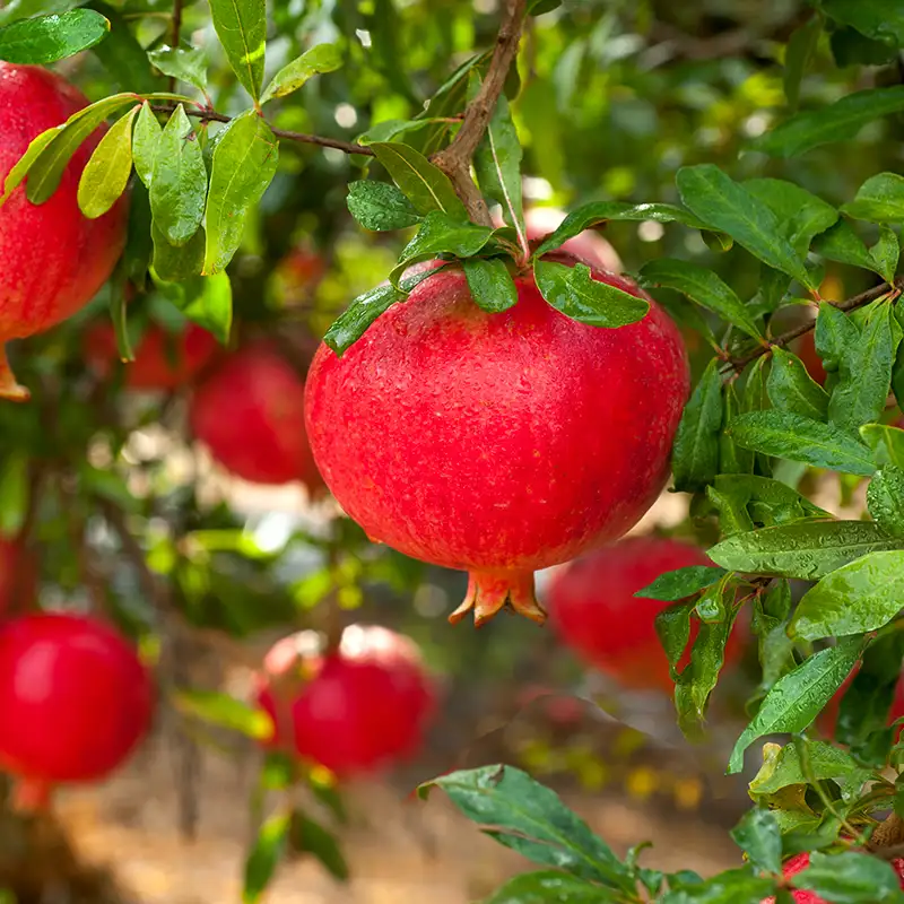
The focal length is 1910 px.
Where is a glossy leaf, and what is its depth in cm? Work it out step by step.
Pixel: (236, 184)
Edge pixels: (210, 275), (255, 112)
Size in pixels = √((255 − 210)² + (275 − 112)²) = 169 px
Physical size ≈ 4.0 cm
Distance = focal length × physical size ÷ size in pixels = 1910 × 4.0 ÷ 169 = 45.2 cm
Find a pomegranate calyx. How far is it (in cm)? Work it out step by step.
Pixel: (500, 597)
Edge pixels: (449, 616), (536, 594)
Size in pixels = √((536 − 449)² + (616 − 594)²) = 90 px
Physical size ≈ 2.3 cm
Distance = focal length × physical size ÷ size in pixels = 1910 × 2.3 ÷ 90 = 48.8 cm
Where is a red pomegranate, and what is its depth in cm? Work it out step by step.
Pixel: (498, 432)
Edge pixels: (312, 445), (678, 418)
Size in pixels = √((678 − 312)² + (445 − 418)²) = 367 px
Physical size ≈ 8.9 cm
Distance = focal length × physical size ÷ size in pixels = 1910 × 8.9 ÷ 367 = 46.3 cm
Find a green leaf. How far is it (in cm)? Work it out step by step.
Pixel: (532, 822)
Edge pixels: (449, 774), (632, 883)
Size in pixels = √((632 − 449)² + (883 − 774)²) = 213 px
Physical size ≈ 4.6 cm
Distance = focal length × physical size ÷ size in pixels = 1910 × 4.6 ÷ 213 = 41.2 cm
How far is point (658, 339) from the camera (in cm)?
48.1
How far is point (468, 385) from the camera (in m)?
0.46
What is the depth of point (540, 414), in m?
0.46
